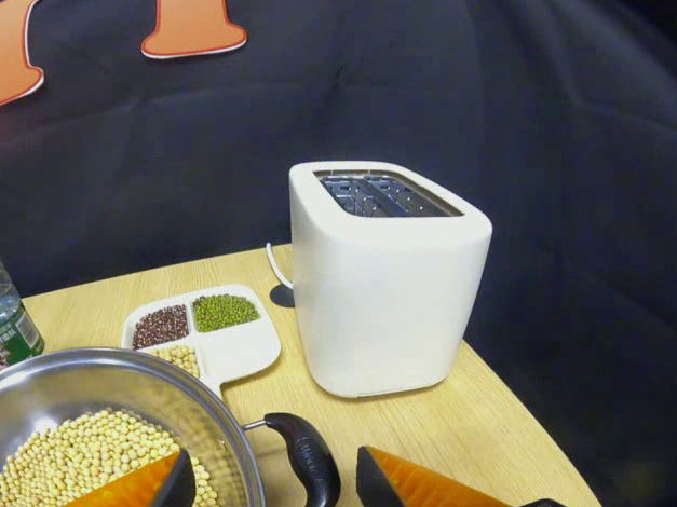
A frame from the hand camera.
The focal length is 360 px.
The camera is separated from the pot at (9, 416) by 153 millimeters.
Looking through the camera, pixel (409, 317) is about 229 millimeters away.
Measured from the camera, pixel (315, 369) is 260 millimeters away.
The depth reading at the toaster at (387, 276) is 213 millimeters.
